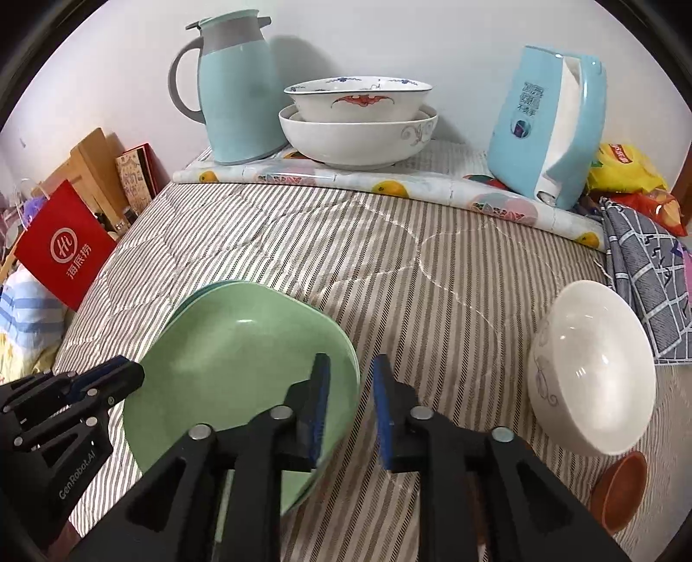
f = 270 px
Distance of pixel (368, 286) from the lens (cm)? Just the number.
21.2
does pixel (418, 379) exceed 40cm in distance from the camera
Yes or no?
No
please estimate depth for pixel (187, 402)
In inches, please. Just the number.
5.8
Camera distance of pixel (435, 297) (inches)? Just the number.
8.0
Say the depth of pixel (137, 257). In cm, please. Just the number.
25.2
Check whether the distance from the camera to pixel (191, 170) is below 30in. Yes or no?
Yes
